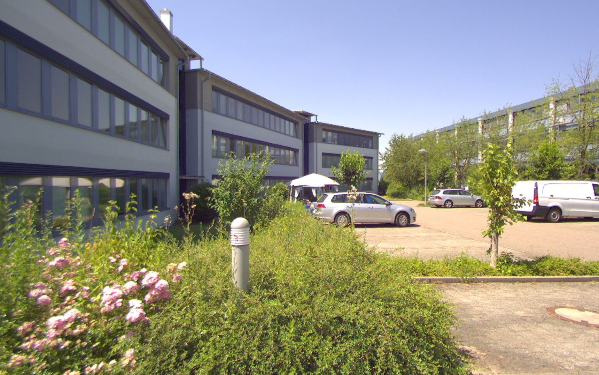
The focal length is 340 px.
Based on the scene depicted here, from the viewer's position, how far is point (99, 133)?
12.8 m

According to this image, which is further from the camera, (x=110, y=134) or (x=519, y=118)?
(x=519, y=118)

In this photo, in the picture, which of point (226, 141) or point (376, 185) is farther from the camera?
point (376, 185)

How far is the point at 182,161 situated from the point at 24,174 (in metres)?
15.0

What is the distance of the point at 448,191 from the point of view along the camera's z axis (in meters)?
26.5

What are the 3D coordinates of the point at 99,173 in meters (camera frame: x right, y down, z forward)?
(-7.28, -0.49, 12.81)

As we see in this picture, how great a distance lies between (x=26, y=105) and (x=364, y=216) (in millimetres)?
11618

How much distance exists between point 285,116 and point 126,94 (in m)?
24.5

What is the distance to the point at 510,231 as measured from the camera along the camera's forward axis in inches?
466

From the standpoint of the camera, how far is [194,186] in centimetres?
2011

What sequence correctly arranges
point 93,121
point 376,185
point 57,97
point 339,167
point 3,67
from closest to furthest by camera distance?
point 3,67
point 57,97
point 93,121
point 339,167
point 376,185

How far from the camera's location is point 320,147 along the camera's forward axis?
46.4m

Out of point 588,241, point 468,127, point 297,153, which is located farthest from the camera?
point 297,153

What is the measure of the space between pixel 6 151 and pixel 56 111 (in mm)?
2632

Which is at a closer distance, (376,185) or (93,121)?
(93,121)

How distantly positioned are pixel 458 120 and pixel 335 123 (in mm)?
16277

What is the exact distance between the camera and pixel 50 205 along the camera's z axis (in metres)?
10.5

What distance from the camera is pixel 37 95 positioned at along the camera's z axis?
32.4 ft

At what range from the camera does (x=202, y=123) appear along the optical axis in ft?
81.5

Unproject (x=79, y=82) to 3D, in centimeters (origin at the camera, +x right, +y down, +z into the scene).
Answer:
(-758, -347, 1213)

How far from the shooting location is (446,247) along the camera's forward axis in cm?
893

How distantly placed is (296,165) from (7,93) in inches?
1321

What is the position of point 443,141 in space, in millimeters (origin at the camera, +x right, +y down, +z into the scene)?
(16043, -4938, 37337)
